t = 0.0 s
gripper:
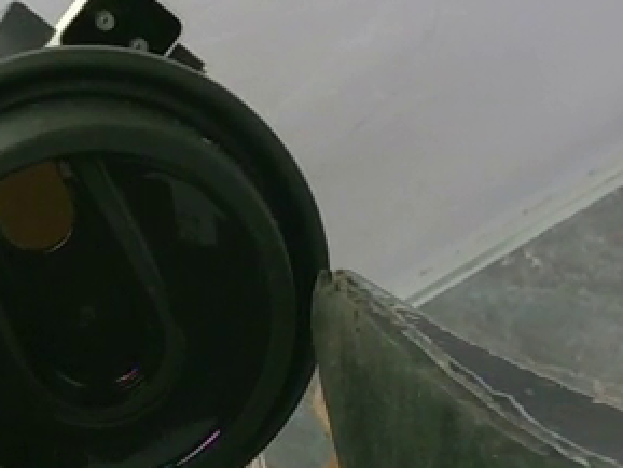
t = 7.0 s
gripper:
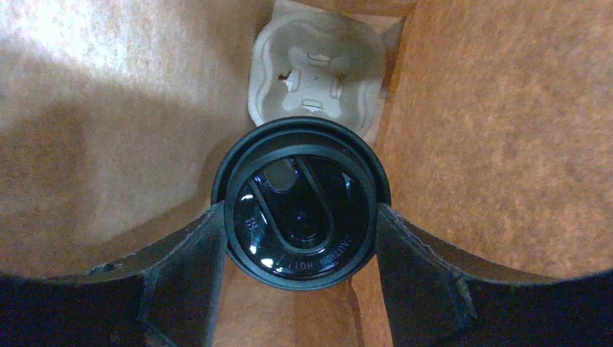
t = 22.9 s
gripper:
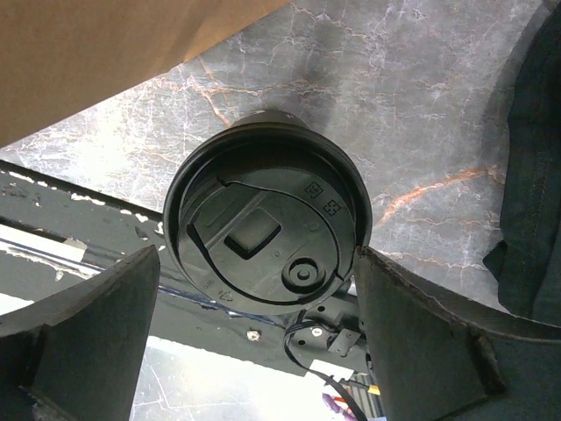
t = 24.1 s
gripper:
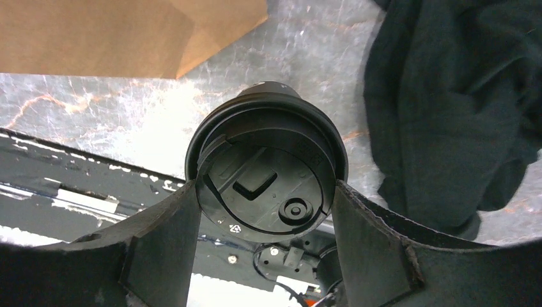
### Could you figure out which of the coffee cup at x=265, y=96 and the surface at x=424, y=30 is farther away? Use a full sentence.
Of the coffee cup at x=265, y=96 and the surface at x=424, y=30, the one sitting further away is the surface at x=424, y=30.

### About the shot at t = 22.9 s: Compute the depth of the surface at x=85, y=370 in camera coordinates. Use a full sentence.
The camera sees the surface at x=85, y=370 at a depth of 8.1 cm.

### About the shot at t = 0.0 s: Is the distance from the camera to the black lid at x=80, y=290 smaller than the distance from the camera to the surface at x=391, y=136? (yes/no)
yes

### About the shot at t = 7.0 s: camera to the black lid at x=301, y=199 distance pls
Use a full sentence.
The distance from the camera to the black lid at x=301, y=199 is 14.3 cm.

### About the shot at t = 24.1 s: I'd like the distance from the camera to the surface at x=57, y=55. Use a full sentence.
The camera sees the surface at x=57, y=55 at a depth of 12.3 cm.

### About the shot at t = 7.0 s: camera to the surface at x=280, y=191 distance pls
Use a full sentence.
The depth of the surface at x=280, y=191 is 14.3 cm.

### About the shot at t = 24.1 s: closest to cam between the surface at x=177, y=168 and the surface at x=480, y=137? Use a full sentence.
Looking at the surface at x=177, y=168 and the surface at x=480, y=137, what sits nearer the lens is the surface at x=480, y=137.

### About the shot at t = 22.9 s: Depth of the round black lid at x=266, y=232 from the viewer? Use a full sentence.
Seen from the camera, the round black lid at x=266, y=232 lies at a depth of 14.9 cm.

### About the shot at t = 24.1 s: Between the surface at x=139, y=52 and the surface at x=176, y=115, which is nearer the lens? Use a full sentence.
Of the two, the surface at x=176, y=115 and the surface at x=139, y=52, the one nearest the camera is the surface at x=139, y=52.

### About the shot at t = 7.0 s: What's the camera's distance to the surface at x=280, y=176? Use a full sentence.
The scene depth at the surface at x=280, y=176 is 14.2 cm.

